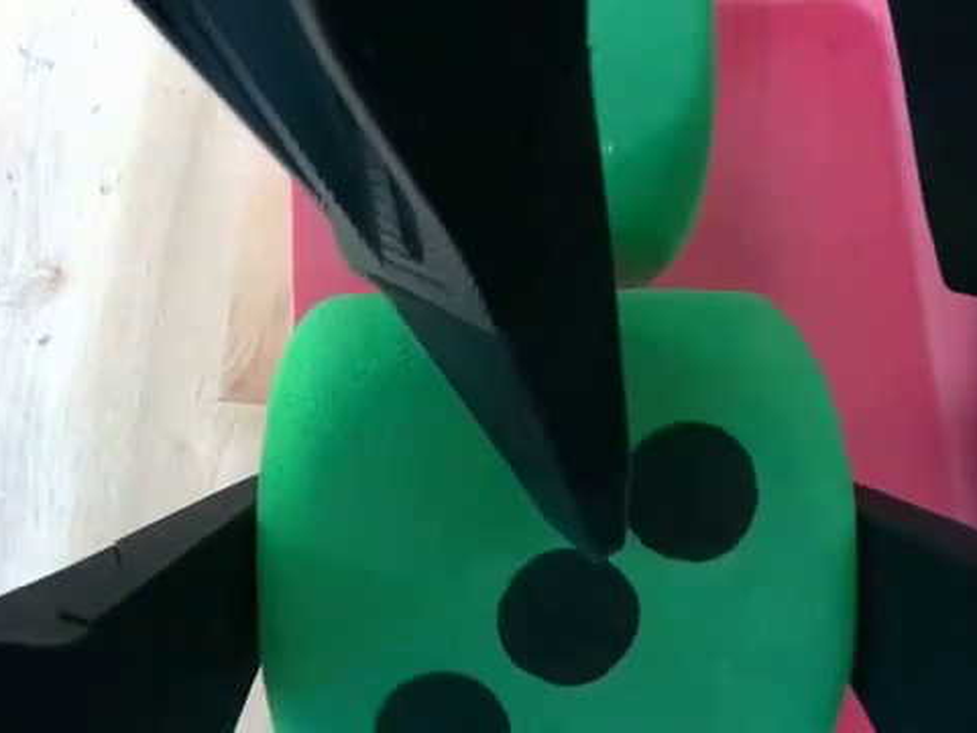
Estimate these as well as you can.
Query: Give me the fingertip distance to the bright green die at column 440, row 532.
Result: Distance is 0.036 m.
